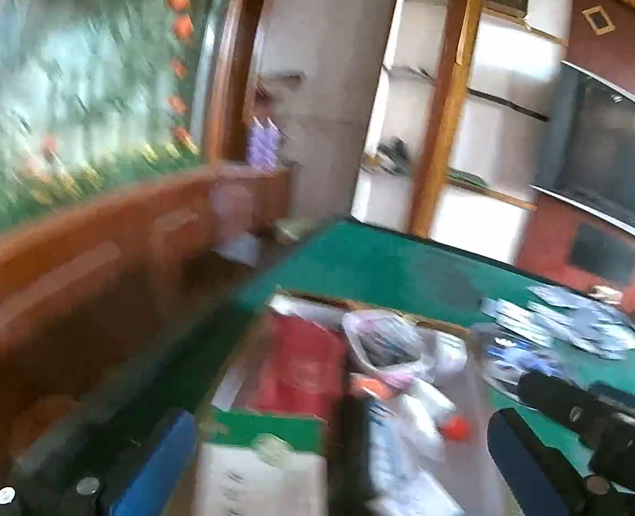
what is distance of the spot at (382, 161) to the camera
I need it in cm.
159.1
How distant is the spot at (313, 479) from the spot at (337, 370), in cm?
14.0
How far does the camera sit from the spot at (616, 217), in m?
1.277
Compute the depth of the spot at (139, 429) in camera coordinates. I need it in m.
0.238
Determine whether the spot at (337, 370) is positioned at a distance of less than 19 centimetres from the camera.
no
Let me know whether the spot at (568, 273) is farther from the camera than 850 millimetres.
yes
